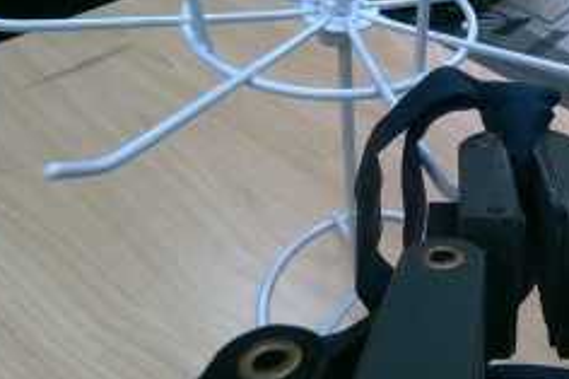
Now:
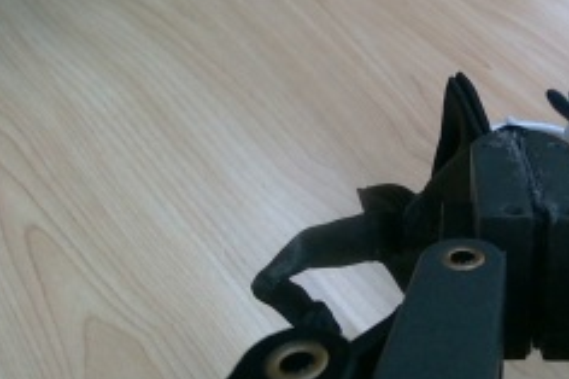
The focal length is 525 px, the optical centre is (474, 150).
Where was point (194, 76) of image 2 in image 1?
[6, 238]
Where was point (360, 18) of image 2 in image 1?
[190, 133]
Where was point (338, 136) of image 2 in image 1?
[159, 270]
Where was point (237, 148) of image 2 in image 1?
[49, 308]
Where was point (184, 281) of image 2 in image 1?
out of view
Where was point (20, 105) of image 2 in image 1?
out of view
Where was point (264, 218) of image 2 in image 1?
out of view
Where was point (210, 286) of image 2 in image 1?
out of view
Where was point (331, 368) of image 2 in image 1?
on the gripper
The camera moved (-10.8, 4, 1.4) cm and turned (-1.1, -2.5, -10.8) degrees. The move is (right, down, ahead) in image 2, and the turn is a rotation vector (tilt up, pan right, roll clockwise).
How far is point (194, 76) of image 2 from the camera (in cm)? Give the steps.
In image 1: (6, 238)
Lens distortion: too large to triangulate
Depth by eye ≈ 32.1 cm
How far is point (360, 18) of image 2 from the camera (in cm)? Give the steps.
In image 1: (190, 133)
Lens distortion: small
Corrected for the turn = (190, 133) rotated by (1.1, 2.5, 10.8) degrees = (227, 74)
Disparity in x = 227 − 360 = -133 px
Pixels from centre = 227 − 474 = -247 px
Depth = (focal length × move right − pixels from centre × move ahead) ÷ disparity = (525 × (-10.8) − (-247) × 1.4) ÷ (-133) = (-5670 − (-345.8)) ÷ (-133) = -5324.2 ÷ (-133) = 40.0 cm
